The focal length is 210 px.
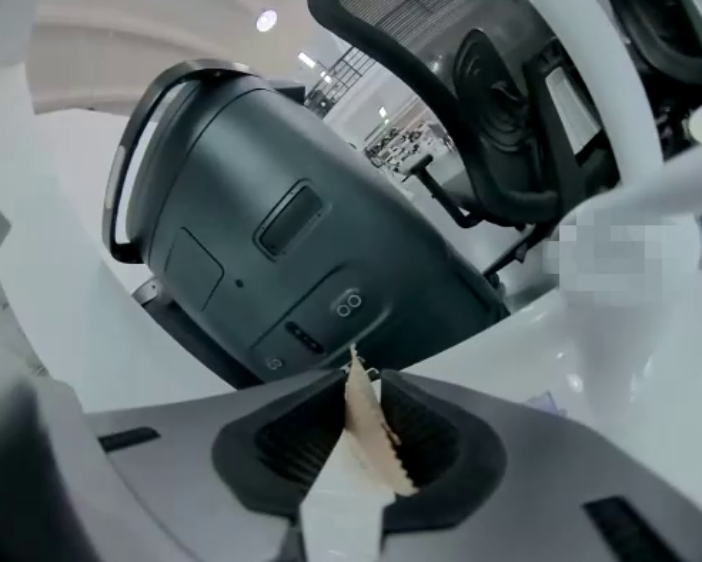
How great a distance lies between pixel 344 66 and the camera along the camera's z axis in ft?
11.780

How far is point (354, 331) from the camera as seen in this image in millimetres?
373

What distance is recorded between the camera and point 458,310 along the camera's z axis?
14.05 inches

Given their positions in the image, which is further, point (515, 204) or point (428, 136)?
point (428, 136)

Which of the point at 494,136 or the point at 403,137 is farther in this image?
the point at 403,137

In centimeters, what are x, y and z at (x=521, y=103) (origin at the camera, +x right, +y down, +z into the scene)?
(32.5, -33.6, 26.3)

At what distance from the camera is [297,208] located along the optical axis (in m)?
0.302

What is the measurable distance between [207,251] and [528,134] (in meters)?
0.655

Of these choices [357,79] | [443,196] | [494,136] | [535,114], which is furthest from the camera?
[357,79]

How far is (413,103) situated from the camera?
12.496ft

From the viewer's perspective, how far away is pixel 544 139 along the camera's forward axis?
0.273 metres

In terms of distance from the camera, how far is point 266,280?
34.9 cm

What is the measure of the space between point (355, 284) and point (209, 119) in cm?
36.1

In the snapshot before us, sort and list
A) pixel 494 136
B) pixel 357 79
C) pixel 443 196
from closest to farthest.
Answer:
pixel 494 136 → pixel 443 196 → pixel 357 79

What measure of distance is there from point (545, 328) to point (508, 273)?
2.380 feet

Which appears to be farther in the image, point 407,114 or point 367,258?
point 407,114

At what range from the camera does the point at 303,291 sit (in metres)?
0.351

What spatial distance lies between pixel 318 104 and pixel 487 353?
5.844 meters

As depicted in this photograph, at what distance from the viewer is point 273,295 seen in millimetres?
361

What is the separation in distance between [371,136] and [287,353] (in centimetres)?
529.1

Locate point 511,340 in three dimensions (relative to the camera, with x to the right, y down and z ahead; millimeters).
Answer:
(129, 50, 148)

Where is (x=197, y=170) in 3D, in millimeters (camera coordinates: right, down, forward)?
(-252, -175, 285)

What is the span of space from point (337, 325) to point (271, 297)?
0.405ft
